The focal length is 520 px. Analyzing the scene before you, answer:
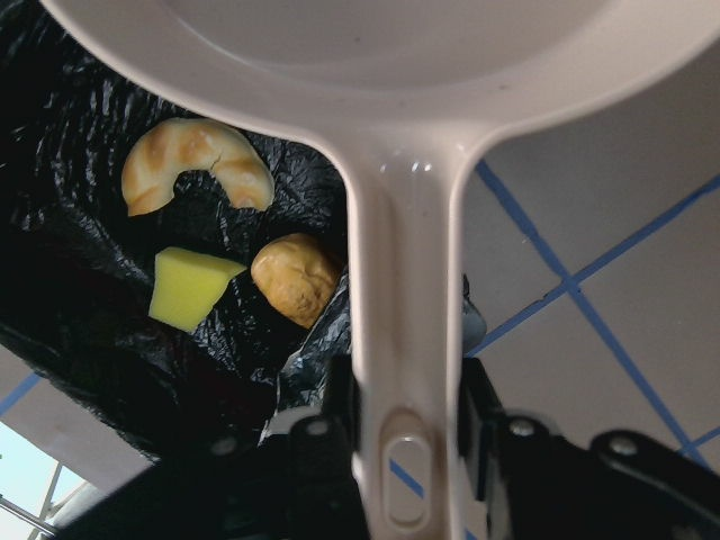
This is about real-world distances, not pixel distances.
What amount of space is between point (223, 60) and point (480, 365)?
12.2cm

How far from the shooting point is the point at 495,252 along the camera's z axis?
0.419m

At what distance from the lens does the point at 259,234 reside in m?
0.361

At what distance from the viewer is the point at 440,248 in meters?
0.137

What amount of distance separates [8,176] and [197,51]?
0.248 metres

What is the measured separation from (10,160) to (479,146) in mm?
324

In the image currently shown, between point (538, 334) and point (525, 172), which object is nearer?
point (525, 172)

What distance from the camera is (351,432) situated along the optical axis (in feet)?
0.388

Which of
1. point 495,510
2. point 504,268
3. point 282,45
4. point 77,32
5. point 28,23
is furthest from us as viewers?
point 504,268

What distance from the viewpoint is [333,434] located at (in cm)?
10.3

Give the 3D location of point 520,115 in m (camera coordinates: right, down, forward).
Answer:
(0.040, -0.040, 0.136)

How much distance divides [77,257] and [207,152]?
0.123m

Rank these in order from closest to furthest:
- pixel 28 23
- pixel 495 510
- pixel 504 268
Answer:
pixel 495 510 → pixel 28 23 → pixel 504 268

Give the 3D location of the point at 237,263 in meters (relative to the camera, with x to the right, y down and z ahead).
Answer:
(-0.088, -0.004, 0.359)

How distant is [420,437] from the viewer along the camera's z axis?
5.52 inches

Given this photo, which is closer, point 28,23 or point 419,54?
point 419,54

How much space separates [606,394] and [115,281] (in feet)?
1.369

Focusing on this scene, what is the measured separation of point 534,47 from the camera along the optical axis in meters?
0.167

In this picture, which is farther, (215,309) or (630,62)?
(215,309)

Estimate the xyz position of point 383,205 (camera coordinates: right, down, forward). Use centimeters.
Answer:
(0.5, -1.7, 13.8)

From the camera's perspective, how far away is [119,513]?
0.276 feet

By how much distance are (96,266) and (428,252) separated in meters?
0.299

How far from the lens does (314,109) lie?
148 millimetres
